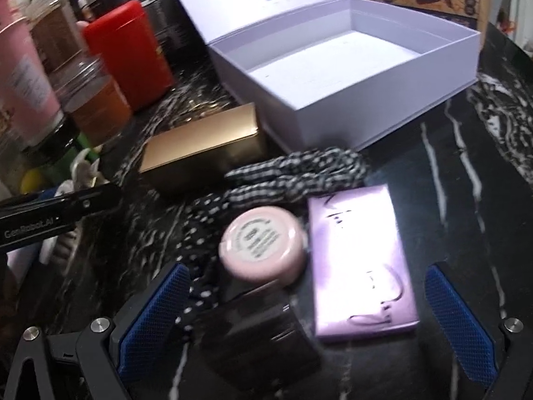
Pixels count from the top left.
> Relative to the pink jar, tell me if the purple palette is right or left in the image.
right
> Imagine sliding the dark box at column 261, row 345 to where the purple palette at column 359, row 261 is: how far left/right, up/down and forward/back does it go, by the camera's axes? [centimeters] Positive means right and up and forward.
[4.6, 2.5, 4.1]
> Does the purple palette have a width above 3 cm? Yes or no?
yes
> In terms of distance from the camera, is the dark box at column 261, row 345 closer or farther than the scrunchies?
closer
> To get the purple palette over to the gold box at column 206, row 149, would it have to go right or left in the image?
left
